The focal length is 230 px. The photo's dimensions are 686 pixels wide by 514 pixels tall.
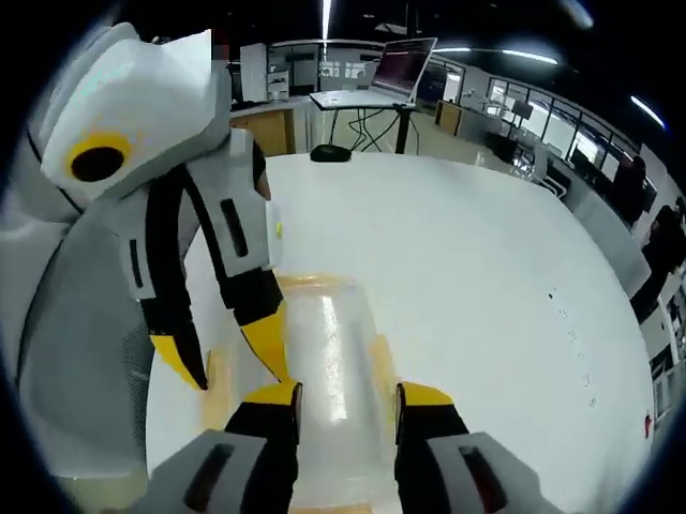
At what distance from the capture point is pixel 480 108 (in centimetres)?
327.8

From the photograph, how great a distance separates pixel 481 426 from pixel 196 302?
35.9 centimetres

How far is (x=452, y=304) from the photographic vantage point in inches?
10.03

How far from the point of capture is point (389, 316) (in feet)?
0.800

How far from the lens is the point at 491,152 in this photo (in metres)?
3.295

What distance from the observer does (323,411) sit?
0.177 metres

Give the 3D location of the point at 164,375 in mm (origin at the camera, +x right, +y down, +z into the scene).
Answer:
(-205, 117, 176)

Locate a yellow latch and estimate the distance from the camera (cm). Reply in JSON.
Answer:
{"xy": [382, 358], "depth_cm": 21.3}

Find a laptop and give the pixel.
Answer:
(402, 66)

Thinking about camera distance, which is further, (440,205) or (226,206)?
(440,205)

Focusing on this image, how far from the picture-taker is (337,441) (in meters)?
0.159

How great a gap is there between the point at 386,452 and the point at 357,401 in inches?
2.32

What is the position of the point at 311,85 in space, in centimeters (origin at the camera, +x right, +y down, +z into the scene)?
(-69.6, -394.7, 348.8)

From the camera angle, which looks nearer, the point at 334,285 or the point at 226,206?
the point at 226,206

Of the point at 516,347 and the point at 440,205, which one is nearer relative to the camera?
the point at 516,347

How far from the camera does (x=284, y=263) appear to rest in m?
0.286

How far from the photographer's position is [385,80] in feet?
1.851

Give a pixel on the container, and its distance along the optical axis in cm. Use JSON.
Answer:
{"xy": [333, 349], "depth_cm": 21.7}

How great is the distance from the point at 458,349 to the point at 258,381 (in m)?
0.212

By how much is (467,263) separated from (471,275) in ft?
0.075
